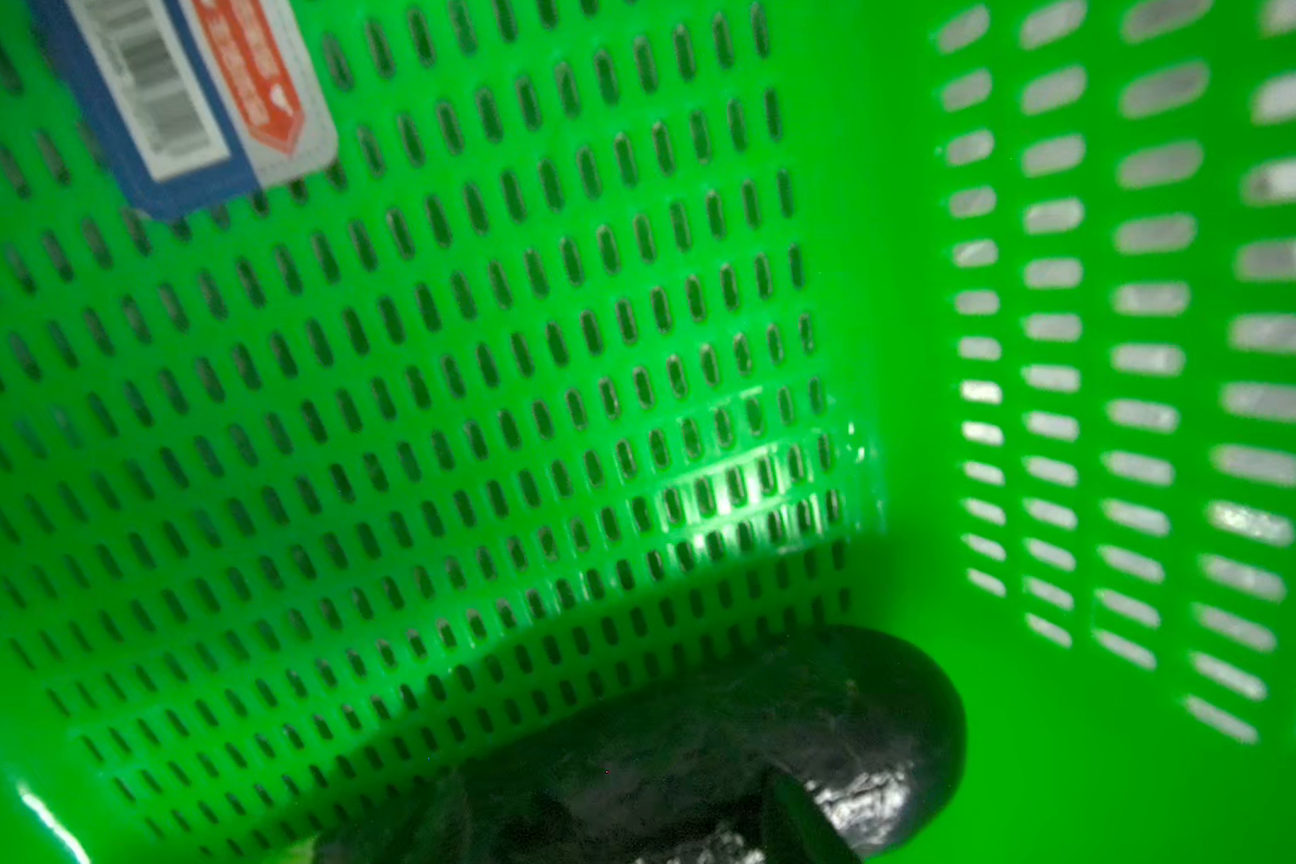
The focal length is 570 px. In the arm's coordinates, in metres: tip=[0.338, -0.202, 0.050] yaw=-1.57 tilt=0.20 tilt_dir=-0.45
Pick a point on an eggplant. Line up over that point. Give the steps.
Eggplant: pixel (615, 806)
Spot straight below the gripper: (610, 659)
Gap right in the picture ~ -0.001 m
Gap up in the picture ~ -0.018 m
Picture right, in the arm's axes = (cos(yaw), sin(yaw)) = (cos(-1.57), sin(-1.57)) = (0.001, -1.000)
Picture up, in the arm's axes = (-sin(yaw), cos(yaw)) = (1.000, 0.001)
Move = gap right * picture right + gap up * picture up = -0.001 * (0.001, -1.000) + (-0.018) * (1.000, 0.001) = (-0.018, 0.001) m
Target = tip + move = (0.338, -0.202) + (-0.018, 0.001) = (0.320, -0.201) m
Length of the move = sqrt((-0.018)**2 + 0.001**2) = 0.018 m
Lined up to begin with (within 0.02 m)? 0.018 < 0.02, so yes
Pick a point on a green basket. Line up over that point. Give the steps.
Green basket: pixel (938, 310)
Spot straight below the gripper: (610, 659)
Gap right in the picture ~ 0.065 m
Gap up in the picture ~ 0.074 m
Picture right, in the arm's axes = (cos(yaw), sin(yaw)) = (cos(-1.57), sin(-1.57)) = (0.001, -1.000)
Picture up, in the arm's axes = (-sin(yaw), cos(yaw)) = (1.000, 0.001)
Move = gap right * picture right + gap up * picture up = 0.065 * (0.001, -1.000) + 0.074 * (1.000, 0.001) = (0.074, -0.065) m
Target = tip + move = (0.338, -0.202) + (0.074, -0.065) = (0.412, -0.267) m
Length of the move = sqrt(0.074**2 + (-0.065)**2) = 0.098 m
Lined up to begin with (within 0.02 m)? 0.098 >= 0.02, so no
